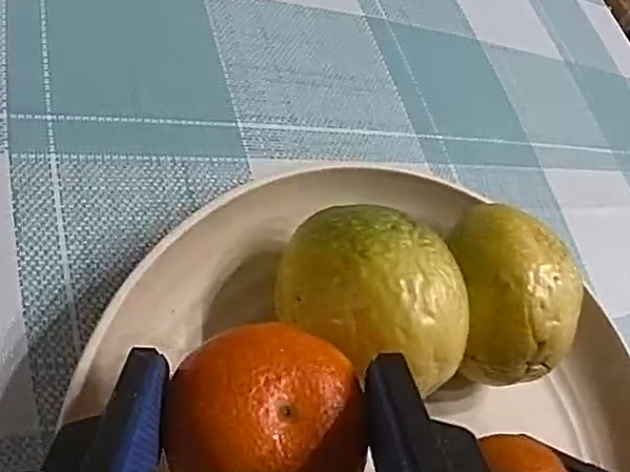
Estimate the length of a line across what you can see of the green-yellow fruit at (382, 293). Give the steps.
Physical size ~ 5.6 cm
Opposite edges: (296, 232), (463, 351)
Apparent size = sqrt((463 - 296)**2 + (351 - 232)**2) = 205 px
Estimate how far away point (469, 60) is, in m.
0.336
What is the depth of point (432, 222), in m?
0.223
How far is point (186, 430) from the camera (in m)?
0.111
